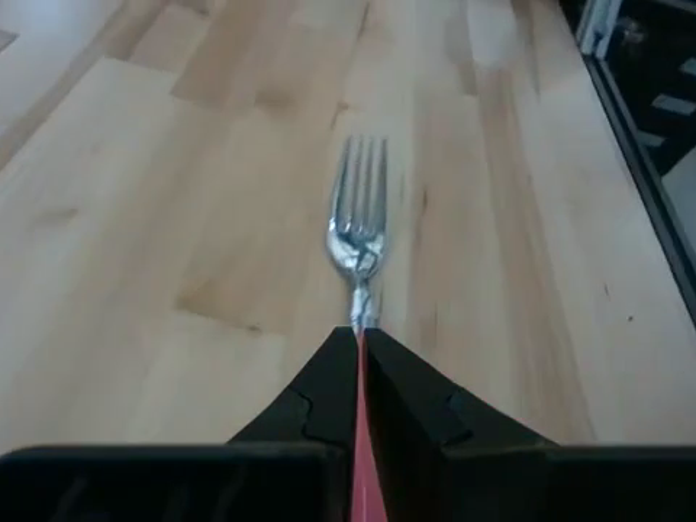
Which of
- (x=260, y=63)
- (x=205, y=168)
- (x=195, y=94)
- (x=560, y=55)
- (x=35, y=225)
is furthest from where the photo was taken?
(x=560, y=55)

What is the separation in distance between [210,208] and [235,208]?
11 millimetres

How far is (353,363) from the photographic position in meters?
0.09

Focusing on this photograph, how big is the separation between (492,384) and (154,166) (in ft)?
0.56

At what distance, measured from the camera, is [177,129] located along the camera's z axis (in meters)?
0.22

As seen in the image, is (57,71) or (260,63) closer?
(57,71)

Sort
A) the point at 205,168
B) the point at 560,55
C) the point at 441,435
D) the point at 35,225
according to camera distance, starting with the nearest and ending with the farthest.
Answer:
the point at 441,435, the point at 35,225, the point at 205,168, the point at 560,55

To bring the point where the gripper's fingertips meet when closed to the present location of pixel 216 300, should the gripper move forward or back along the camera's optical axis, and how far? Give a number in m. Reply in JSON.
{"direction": "forward", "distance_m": 0.063}

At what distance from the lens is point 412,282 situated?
0.662ft

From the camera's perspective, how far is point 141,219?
0.19 metres

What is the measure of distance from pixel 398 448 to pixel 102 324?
123 mm

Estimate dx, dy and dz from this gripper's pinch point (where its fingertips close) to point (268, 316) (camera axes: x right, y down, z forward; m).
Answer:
(-0.033, 0.001, 0.065)

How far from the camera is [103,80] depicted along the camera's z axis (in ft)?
0.76

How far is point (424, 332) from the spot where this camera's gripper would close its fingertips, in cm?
8.3

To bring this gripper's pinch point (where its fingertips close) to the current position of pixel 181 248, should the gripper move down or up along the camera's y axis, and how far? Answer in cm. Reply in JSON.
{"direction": "up", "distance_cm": 2.5}

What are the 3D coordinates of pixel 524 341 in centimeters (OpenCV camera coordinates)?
(7.2, 3.3, 19.7)

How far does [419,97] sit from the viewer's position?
11.48 inches

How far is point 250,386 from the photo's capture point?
15.7cm

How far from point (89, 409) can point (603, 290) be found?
22.0 centimetres

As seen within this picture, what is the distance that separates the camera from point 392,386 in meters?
0.08

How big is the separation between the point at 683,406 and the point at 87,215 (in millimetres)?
252

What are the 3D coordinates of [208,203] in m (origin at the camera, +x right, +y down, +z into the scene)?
(-0.061, -0.025, 0.200)

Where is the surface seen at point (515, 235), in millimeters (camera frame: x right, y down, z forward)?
(81, -12, 235)

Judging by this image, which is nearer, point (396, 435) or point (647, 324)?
point (396, 435)

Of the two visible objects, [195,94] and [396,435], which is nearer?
[396,435]

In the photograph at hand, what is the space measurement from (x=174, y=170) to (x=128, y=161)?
0.02m

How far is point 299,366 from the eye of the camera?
166mm
